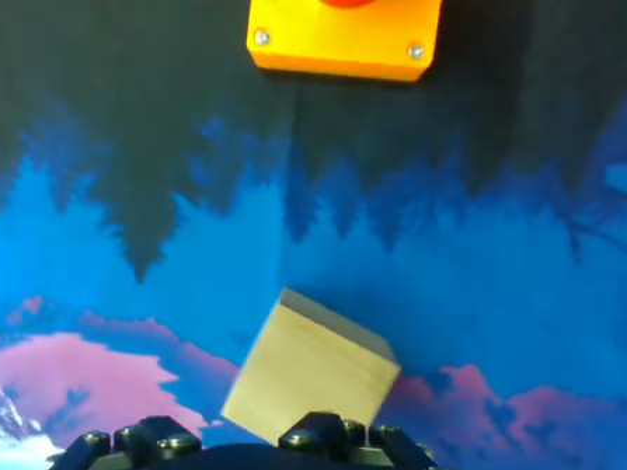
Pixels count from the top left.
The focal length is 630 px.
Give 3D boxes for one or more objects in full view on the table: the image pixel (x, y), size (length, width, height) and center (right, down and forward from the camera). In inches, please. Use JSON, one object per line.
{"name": "wooden block", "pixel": [307, 357], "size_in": [2.4, 2.4, 2.2], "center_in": [0.0, 2.6, 12.2]}

